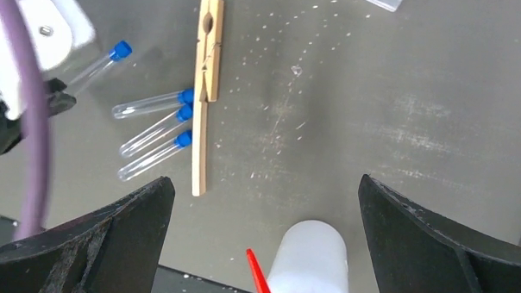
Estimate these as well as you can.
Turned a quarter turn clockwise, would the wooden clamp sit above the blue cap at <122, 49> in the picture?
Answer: no
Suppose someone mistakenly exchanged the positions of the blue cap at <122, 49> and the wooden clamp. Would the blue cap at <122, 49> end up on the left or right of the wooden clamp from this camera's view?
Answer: right
